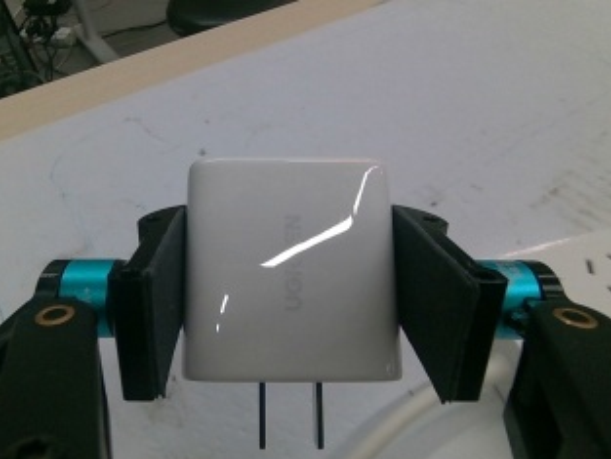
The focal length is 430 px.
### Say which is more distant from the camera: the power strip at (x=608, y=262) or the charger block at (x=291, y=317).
power strip

